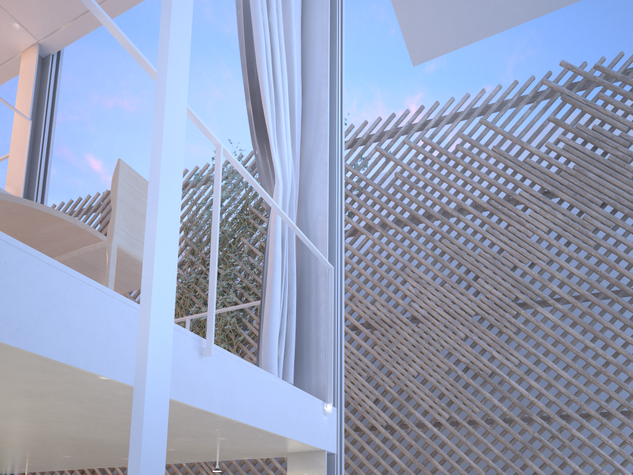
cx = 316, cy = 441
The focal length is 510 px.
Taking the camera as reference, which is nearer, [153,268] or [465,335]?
[153,268]

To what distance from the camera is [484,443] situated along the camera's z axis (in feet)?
10.7

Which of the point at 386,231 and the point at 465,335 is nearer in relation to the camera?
the point at 465,335

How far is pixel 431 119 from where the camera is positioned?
389cm

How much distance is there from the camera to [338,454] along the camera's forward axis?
1.81m

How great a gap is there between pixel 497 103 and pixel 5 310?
161 inches

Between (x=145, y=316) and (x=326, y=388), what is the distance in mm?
1515

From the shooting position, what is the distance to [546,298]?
3283 mm

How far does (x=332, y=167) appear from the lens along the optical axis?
1986 millimetres

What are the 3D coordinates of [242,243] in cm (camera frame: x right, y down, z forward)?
(-62, -165, 425)

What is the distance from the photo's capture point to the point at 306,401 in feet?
5.28

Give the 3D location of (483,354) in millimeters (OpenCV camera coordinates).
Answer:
(1123, -593, 3428)

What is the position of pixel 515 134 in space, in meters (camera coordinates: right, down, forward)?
(1.85, -2.85, 4.71)

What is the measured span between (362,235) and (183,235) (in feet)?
6.08

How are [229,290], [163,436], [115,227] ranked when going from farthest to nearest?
1. [229,290]
2. [115,227]
3. [163,436]

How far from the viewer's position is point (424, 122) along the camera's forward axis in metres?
3.91

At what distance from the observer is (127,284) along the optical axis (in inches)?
51.9

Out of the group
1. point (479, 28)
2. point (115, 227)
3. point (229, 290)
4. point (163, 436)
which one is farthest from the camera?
point (229, 290)

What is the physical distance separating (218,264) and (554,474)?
9.90ft

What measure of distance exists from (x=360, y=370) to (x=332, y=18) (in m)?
1.99

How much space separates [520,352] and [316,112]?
3035 mm

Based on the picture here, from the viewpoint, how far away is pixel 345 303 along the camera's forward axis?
12.6 feet

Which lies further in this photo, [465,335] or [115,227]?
[465,335]
